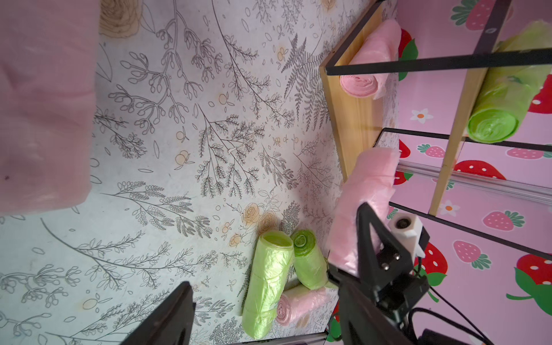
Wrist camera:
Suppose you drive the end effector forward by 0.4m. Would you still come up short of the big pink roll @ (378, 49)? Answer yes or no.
No.

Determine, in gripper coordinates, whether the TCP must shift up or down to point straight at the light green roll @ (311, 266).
down

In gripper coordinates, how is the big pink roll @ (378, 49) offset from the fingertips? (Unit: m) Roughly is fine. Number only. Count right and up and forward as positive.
[0.16, 0.12, 0.27]

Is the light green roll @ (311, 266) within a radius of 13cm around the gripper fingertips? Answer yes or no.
No.

